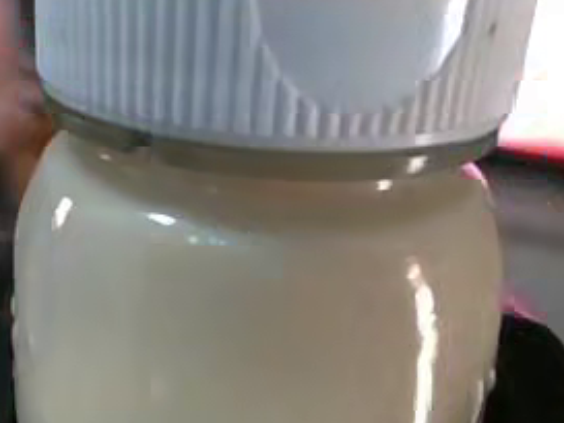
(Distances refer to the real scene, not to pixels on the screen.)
The Euclidean distance from the spot at (x=277, y=353) to the spot at (x=428, y=397) measures 0.012 meters.
The actual distance between the spot at (x=21, y=401) and the spot at (x=354, y=285) is close to 0.026 meters.
The picture puts the spot at (x=178, y=194) at a depth of 0.058 meters.
The z-distance from the camera to the spot at (x=21, y=401) is 0.061 meters.
The direct distance between the spot at (x=410, y=120) and the spot at (x=529, y=322) works out to 0.025 meters.
The spot at (x=354, y=285) has a depth from the camera of 0.059 meters.
Measured from the camera, the spot at (x=410, y=120) is 0.061 meters away.
Relative to the camera, the spot at (x=529, y=322) sits at a depth of 0.076 meters.
